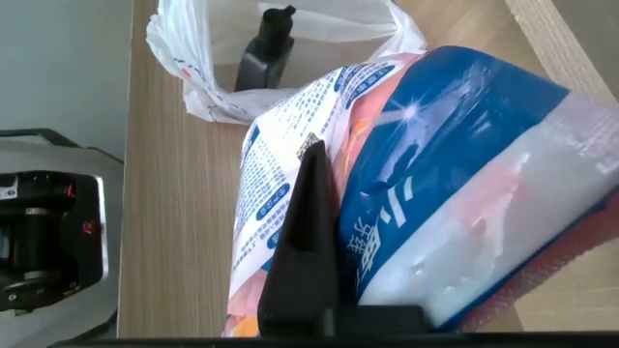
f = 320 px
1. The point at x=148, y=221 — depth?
~31.2 cm
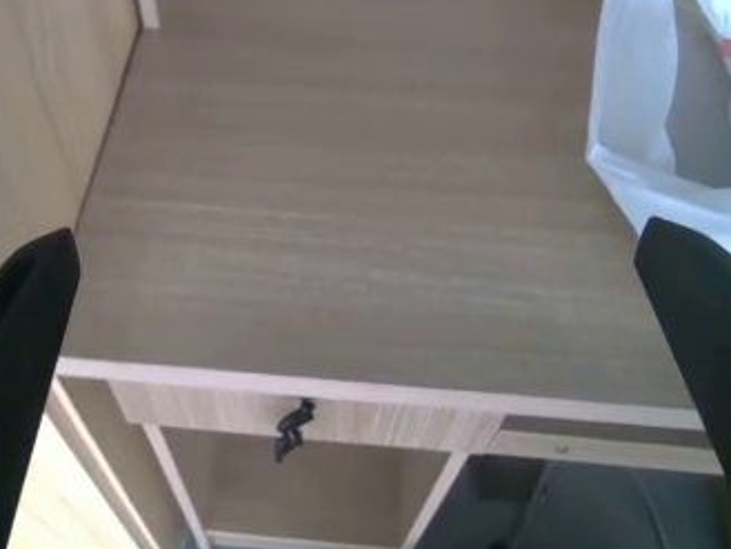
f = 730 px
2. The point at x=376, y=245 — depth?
~51.8 cm
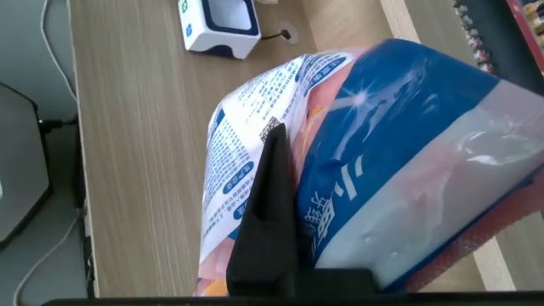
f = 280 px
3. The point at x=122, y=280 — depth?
~31.1 cm
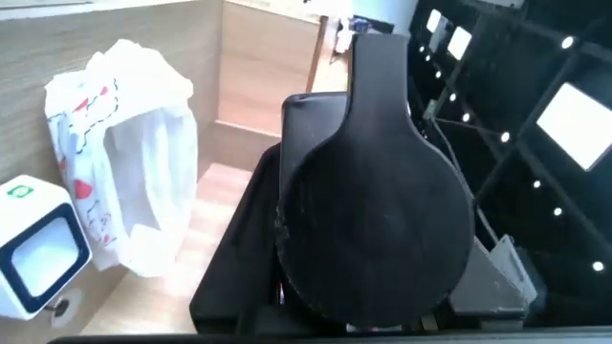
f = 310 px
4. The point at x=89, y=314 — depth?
~51.3 cm
